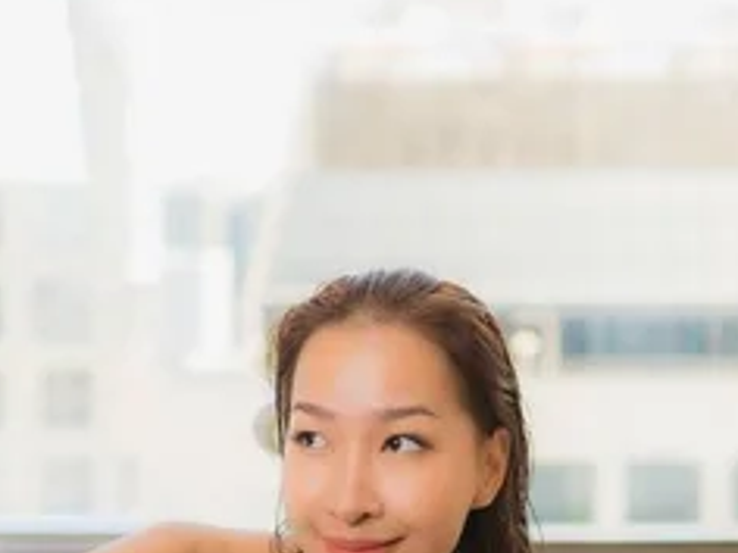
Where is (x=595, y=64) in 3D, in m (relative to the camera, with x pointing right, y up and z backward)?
(0.28, 0.26, -2.37)

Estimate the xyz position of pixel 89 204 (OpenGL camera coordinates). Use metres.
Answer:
(-0.35, 0.09, -2.37)

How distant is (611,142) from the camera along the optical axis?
2.36 meters

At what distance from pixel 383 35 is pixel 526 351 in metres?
0.43

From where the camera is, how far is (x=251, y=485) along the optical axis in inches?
93.5

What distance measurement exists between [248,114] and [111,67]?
180 mm

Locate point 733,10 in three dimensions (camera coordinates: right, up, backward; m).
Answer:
(0.44, 0.32, -2.37)

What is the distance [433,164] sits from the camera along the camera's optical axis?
2.38 meters

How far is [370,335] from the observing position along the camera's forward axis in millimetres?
1343

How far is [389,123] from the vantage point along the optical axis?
238 centimetres

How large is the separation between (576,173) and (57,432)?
2.34 ft

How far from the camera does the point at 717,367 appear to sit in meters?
2.36

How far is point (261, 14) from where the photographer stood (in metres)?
2.37

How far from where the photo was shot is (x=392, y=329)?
4.42ft

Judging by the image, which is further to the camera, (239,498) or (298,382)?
(239,498)

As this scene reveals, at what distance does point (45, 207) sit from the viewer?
237 centimetres

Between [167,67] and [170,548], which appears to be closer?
[170,548]

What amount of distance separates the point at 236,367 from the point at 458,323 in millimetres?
1030

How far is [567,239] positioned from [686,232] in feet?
0.47

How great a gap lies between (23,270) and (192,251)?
21cm

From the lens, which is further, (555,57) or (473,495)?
(555,57)
